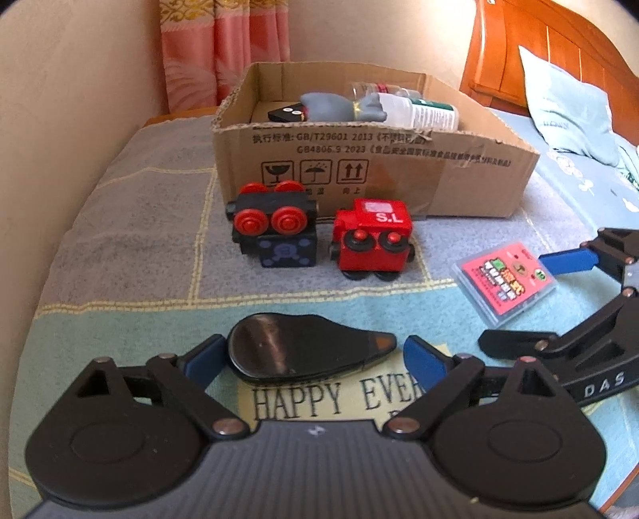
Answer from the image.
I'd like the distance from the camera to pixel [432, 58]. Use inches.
Roughly 35.0in

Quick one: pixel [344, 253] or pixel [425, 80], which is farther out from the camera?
Pixel [425, 80]

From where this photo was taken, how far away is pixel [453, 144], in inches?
Roughly 6.9in

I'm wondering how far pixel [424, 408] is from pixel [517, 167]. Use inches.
Roughly 8.6in

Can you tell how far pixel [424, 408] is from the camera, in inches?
Roughly 2.6in

